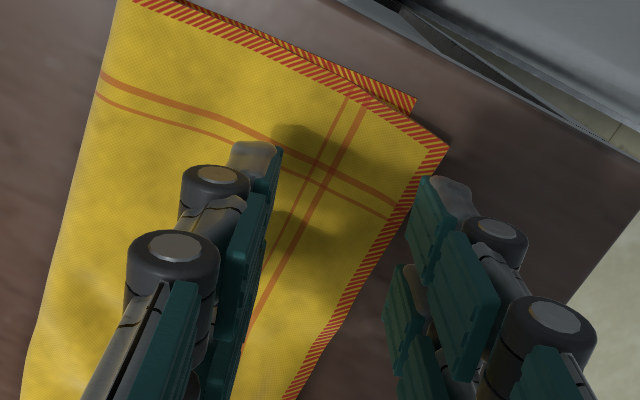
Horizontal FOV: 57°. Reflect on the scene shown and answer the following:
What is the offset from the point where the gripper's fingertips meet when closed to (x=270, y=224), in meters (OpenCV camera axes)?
(-0.020, -0.010, 0.041)

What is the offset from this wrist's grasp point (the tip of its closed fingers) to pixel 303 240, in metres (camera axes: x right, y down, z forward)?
(-0.009, -0.005, 0.043)

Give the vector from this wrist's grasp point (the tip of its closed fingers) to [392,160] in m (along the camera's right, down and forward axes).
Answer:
(0.018, -0.031, 0.031)

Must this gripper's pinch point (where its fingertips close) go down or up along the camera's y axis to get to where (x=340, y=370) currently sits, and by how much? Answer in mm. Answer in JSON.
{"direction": "down", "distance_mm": 44}

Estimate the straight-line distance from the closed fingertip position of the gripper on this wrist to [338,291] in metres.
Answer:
0.051

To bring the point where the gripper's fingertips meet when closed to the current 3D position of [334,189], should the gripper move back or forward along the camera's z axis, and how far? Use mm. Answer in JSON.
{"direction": "forward", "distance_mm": 38}

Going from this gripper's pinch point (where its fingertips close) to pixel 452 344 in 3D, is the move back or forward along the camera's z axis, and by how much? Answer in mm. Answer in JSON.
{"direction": "back", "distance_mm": 36}

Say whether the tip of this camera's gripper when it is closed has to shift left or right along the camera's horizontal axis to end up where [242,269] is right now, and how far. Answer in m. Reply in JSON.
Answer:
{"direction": "left", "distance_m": 0.017}

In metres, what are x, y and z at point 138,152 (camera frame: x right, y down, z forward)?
(-0.055, -0.015, 0.179)

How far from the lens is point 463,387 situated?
125 mm

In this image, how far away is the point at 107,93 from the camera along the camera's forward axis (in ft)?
0.561

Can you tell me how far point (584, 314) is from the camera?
3.709 feet

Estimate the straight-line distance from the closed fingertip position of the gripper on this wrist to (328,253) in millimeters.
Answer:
45

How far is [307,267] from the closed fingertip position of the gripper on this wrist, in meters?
0.046

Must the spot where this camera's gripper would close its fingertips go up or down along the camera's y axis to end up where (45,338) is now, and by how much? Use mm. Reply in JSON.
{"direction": "down", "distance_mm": 30}

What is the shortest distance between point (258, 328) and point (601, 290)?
107.0 centimetres

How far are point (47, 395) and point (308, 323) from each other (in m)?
0.101

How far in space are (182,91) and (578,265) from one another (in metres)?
0.139

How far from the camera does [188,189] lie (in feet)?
0.401

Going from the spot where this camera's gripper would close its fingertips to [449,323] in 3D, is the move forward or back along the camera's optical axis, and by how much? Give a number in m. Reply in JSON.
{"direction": "back", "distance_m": 0.031}
